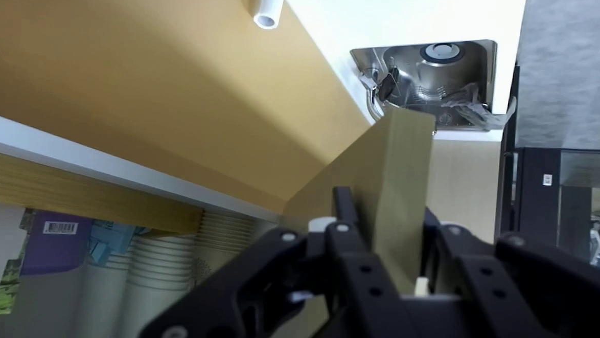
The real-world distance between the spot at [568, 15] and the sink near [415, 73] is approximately 126 cm.
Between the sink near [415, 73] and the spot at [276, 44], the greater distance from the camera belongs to the sink near [415, 73].
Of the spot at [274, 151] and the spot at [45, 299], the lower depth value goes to the spot at [45, 299].
